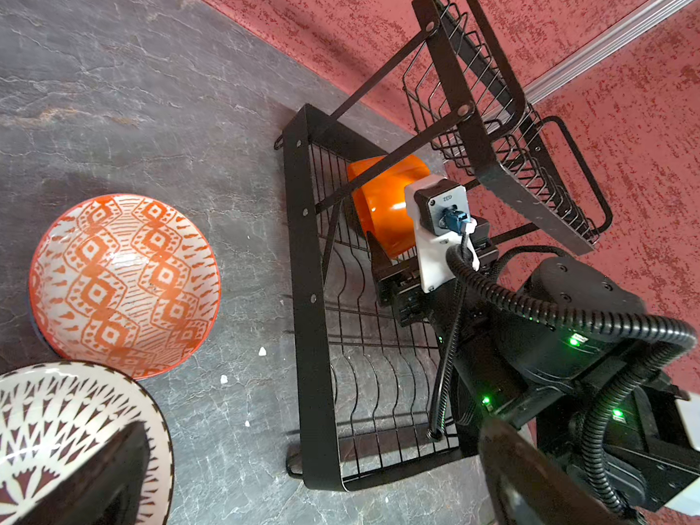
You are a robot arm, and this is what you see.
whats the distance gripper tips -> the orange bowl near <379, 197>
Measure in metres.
Around 0.285 m to the orange bowl near <379, 197>.

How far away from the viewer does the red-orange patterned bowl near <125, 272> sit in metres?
That's 0.262 m.

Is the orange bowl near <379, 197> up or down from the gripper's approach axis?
Move down.

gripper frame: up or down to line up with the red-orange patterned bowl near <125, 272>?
The gripper should go down.

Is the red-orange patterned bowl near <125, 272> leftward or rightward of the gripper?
It's left for the red-orange patterned bowl near <125, 272>.

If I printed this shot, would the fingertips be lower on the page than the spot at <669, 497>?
No.

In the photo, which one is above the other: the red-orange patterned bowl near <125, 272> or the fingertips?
In the photo, the red-orange patterned bowl near <125, 272> is above the fingertips.

